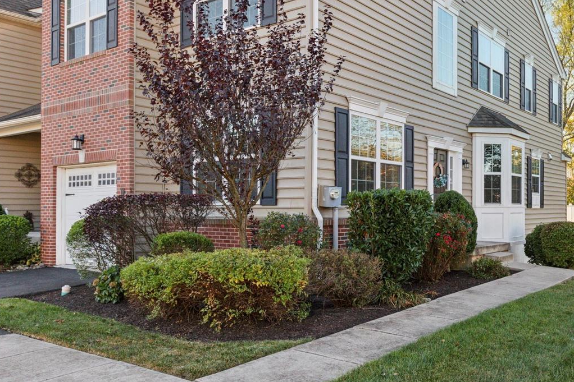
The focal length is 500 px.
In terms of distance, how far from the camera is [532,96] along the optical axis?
48.8 feet

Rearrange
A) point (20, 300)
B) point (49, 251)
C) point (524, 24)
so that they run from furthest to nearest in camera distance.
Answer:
point (524, 24)
point (49, 251)
point (20, 300)

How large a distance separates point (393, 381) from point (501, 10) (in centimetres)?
1303

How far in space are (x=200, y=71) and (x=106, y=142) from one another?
531 centimetres

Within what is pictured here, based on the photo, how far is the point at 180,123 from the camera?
5.92 meters

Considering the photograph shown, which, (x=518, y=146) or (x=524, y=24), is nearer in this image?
(x=518, y=146)

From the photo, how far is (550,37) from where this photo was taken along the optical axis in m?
16.2

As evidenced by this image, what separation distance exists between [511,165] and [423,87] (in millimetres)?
3478

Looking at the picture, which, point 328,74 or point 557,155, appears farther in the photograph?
point 557,155

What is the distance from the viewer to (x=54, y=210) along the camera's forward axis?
12074 millimetres

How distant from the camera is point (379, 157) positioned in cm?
931

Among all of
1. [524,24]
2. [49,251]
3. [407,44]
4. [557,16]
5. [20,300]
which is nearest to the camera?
[20,300]

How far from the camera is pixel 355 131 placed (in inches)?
348

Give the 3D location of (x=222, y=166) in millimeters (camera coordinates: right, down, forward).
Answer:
(-697, -296, 6128)

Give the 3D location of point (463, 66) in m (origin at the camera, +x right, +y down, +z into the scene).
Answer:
(4.45, -3.16, 11.78)

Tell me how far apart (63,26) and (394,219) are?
8.84 meters

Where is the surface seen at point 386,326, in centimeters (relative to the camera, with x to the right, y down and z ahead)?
(116, 155, 558)

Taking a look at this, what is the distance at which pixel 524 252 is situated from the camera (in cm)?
1185

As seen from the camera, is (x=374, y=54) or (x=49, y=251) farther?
(x=49, y=251)

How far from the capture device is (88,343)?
5540mm

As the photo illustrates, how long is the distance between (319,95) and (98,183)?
596cm

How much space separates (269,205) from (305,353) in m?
3.97

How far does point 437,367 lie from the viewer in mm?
4019
